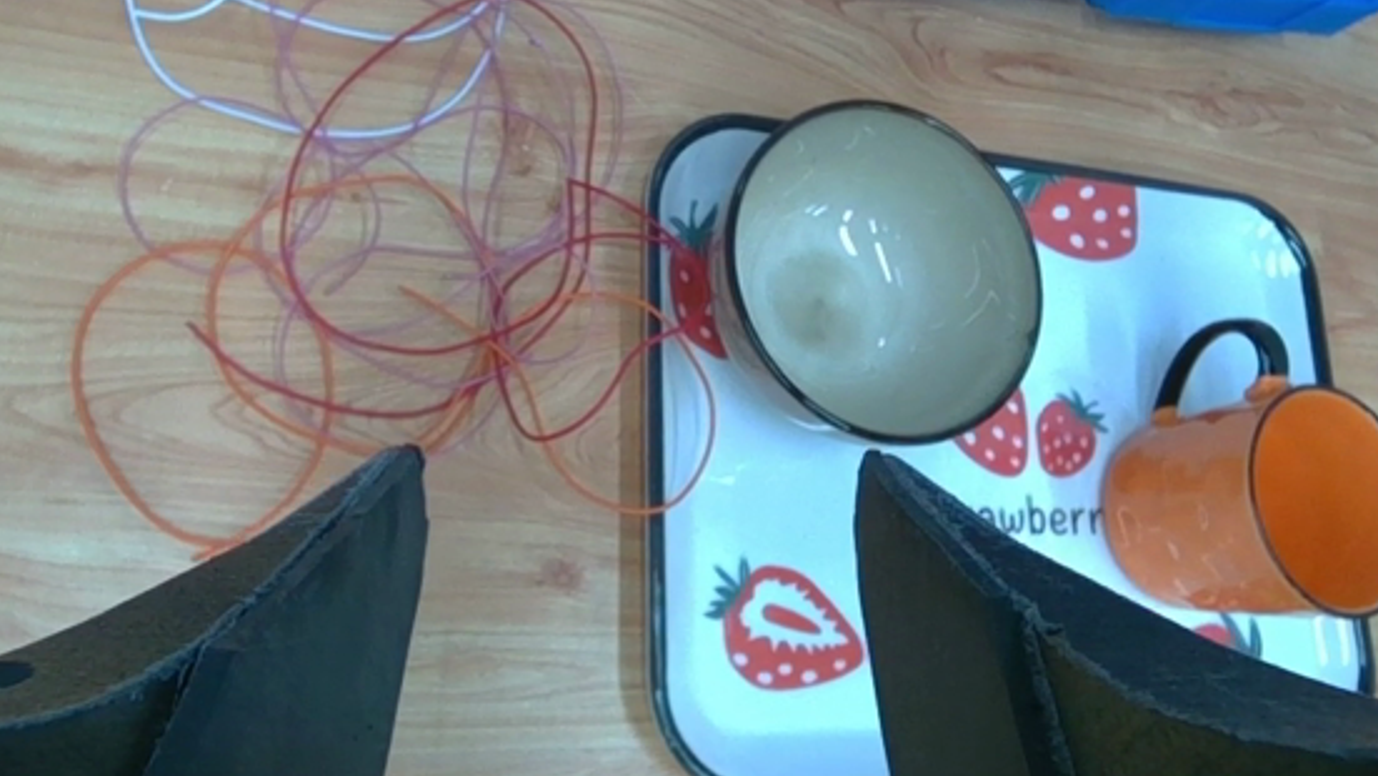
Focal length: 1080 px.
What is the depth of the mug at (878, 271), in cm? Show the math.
Physical size ≈ 12.4 cm
Endpoints: (840, 428), (918, 113)
Apparent size = √((918 − 840)² + (428 − 113)²) = 325 px
Depth = focal length × physical size ÷ apparent size = 1080 × 12.4 ÷ 325 = 41.2 cm
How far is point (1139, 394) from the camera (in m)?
0.501
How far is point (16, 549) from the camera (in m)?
0.341
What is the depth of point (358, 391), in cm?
38.8
